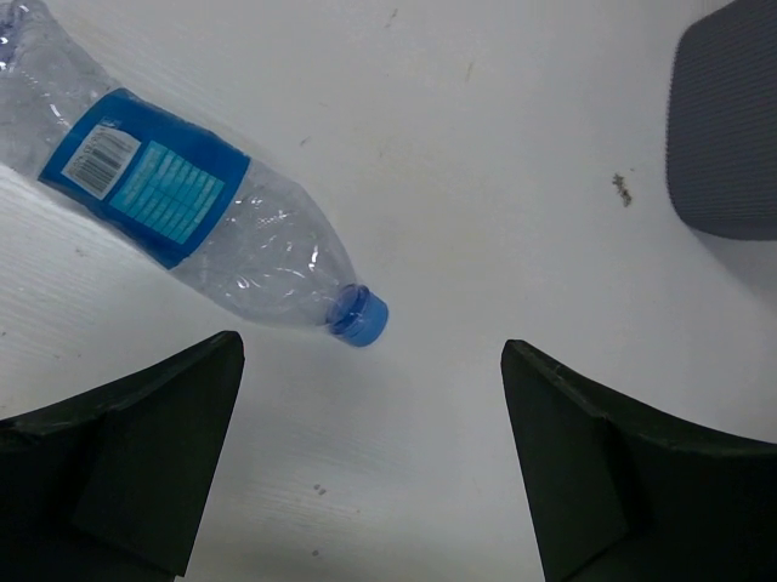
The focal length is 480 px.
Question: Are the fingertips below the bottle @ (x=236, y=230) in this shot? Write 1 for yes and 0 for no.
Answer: 1

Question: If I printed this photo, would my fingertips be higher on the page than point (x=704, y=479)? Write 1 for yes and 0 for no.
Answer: 1

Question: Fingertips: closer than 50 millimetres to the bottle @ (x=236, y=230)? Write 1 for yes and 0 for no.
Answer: 0

